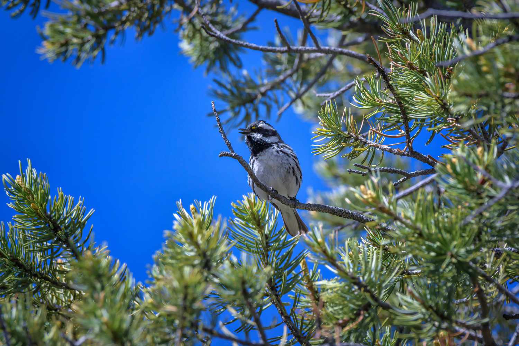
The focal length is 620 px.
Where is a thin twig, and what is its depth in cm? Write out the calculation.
Pixel: (275, 48)
Opposite edges: (204, 30), (364, 60)
Size in pixels = √((364 − 204)² + (60 − 30)²) = 163 px
Actual size ≈ 14.7 cm
Distance from the camera = focal length × actual size ÷ size in pixels = 620 × 14.7 ÷ 163 = 55.9 cm
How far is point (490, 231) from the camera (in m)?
0.375
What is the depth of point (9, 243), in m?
0.429
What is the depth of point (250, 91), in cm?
70.5
